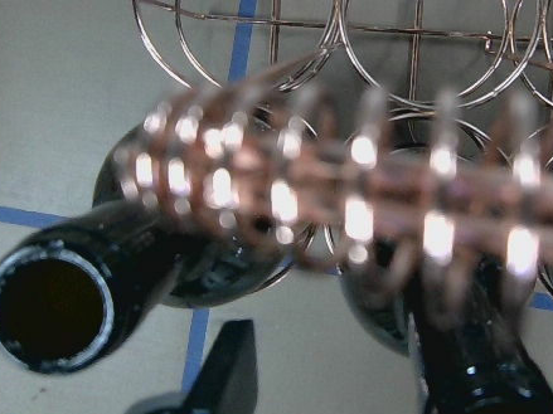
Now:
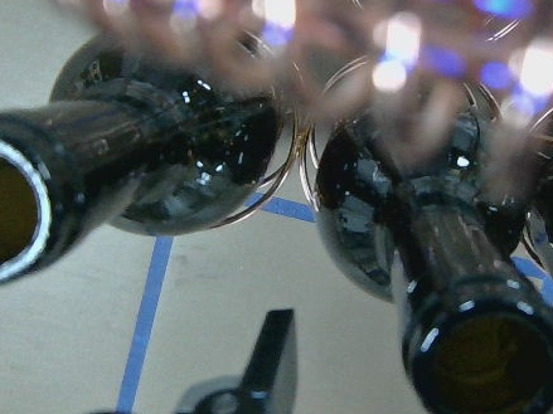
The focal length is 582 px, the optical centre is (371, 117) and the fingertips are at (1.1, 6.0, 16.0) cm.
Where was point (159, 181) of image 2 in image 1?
[198, 260]
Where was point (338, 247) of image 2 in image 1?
[363, 310]
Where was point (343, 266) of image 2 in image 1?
[367, 325]
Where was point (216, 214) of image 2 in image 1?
[250, 283]
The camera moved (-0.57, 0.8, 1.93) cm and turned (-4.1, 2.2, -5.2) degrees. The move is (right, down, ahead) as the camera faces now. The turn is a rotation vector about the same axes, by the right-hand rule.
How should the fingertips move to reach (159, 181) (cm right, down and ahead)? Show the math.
In image 1: (198, 260)
Lens distortion: small
Without the rotation = (198, 260) rotated by (4.1, -2.2, 5.2) degrees = (166, 201)
Shift in y = 201 − 181 = 20 px
Pixels from centre = 201 − 117 = 84 px
Depth = (focal length × move down − pixels from centre × move ahead) / shift = (582 × 0.8 − 84 × 1.93) / 20 = (465.6 − 162.12) / 20 = 303.48 / 20 = 15.2 cm
Right of the camera = (x − centre x) × depth / focal length = (159 − 371) × 15.2 / 582 = -5.5 cm
Down from the camera = (y − centre y) × depth / focal length = (181 − 117) × 15.2 / 582 = 1.7 cm
From the fingertips = (right, down, depth) − fingertips = (-5.5, 1.7, 15.2) − (1.1, 6.0, 16.0) = (-6.6, -4.3, -0.8) cm
Between the fingers? no
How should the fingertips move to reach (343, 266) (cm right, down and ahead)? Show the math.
In image 1: (367, 325)
Lens distortion: small, but there's too little parallax to triangulate reliably
Depth ≈ 19.6 cm
Right of the camera = (x − centre x) × depth / focal length = (343 − 371) × 19.6 / 582 = -0.9 cm
Down from the camera = (y − centre y) × depth / focal length = (266 − 117) × 19.6 / 582 = 5.0 cm
From the fingertips = (right, down, depth) − fingertips = (-0.9, 5.0, 19.6) − (1.1, 6.0, 16.0) = (-2.0, -1.0, 3.6) cm
Between the fingers? no
